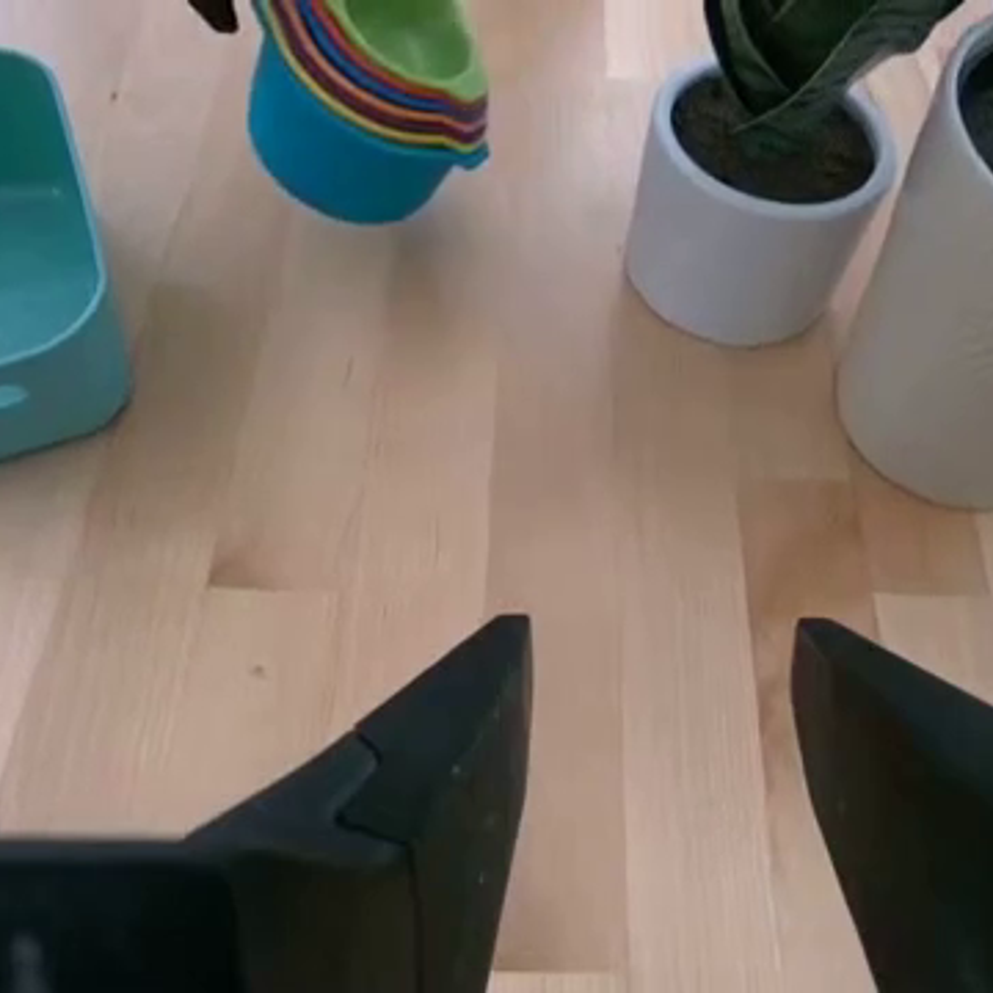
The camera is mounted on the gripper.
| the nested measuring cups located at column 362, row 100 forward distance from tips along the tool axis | 22.5 centimeters |
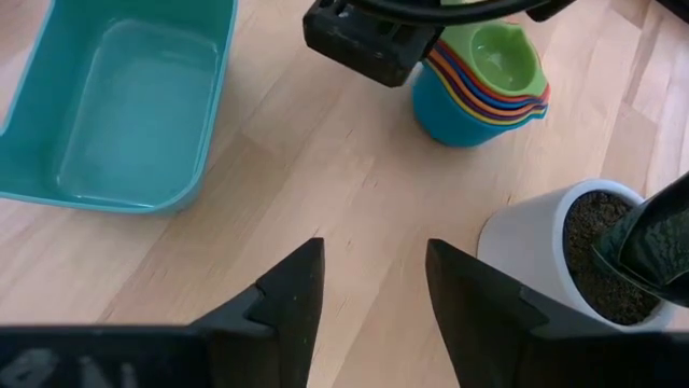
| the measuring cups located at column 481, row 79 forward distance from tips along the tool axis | 13.9 centimeters |
